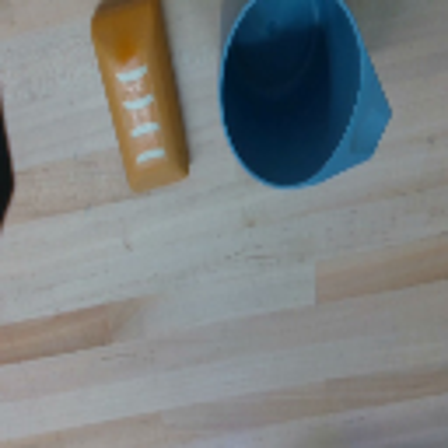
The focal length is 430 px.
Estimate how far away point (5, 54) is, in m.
0.31
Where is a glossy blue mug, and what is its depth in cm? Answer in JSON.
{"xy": [295, 92], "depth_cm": 31.6}
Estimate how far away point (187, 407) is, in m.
0.43
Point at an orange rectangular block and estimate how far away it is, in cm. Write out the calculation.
Location: (141, 92)
Edge pixels: (110, 98), (175, 86)
Size in pixels = √((175 − 110)² + (98 − 86)²) = 66 px
Actual size ≈ 4.5 cm
Depth = focal length × actual size / size in pixels = 430 × 4.5 / 66 = 29.3 cm
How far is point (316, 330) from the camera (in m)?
0.40
